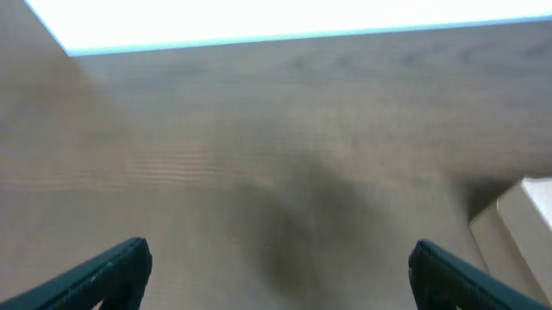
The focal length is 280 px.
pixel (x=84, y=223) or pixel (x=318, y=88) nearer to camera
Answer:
Pixel (x=84, y=223) is nearer the lens.
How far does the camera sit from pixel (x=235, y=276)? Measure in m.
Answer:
Pixel (x=235, y=276) sits about 0.308 m away.
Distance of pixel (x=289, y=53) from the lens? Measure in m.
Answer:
Maybe 0.531 m.
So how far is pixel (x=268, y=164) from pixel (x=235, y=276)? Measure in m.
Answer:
roughly 0.150 m
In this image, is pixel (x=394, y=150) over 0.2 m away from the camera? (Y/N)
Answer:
Y
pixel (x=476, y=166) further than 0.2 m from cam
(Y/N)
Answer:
Y
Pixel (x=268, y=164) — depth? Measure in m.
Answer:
It's 0.390 m away.
